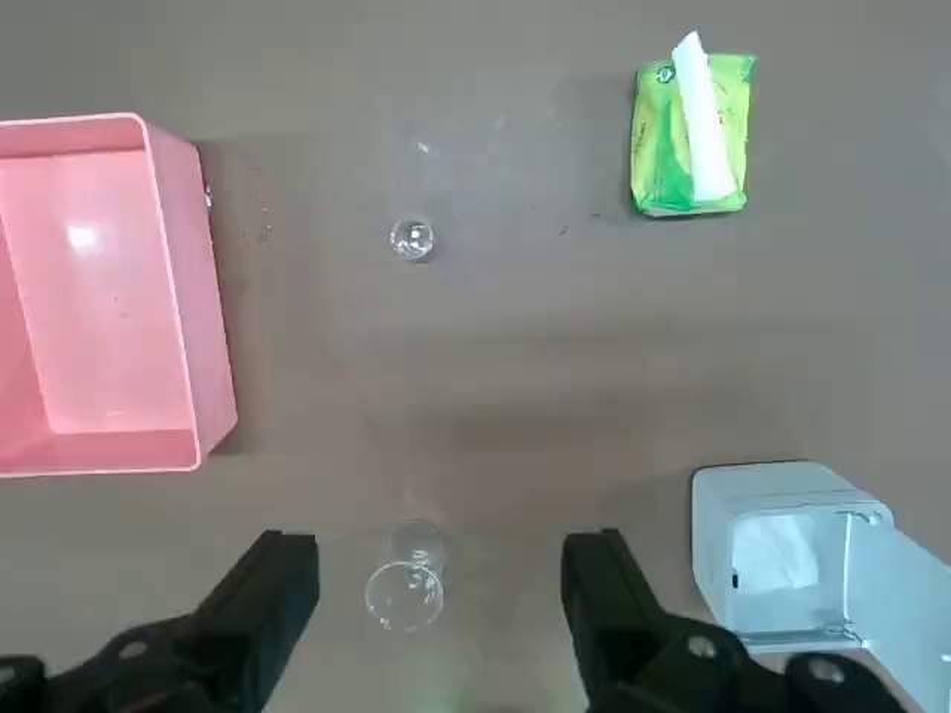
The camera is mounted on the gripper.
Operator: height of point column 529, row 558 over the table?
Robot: 0.000m
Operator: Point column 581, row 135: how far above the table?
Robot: 0.000m
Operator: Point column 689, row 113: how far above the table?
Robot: 0.070m
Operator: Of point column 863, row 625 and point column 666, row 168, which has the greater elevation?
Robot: point column 863, row 625
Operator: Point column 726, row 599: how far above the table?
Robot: 0.114m
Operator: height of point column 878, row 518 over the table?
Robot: 0.123m
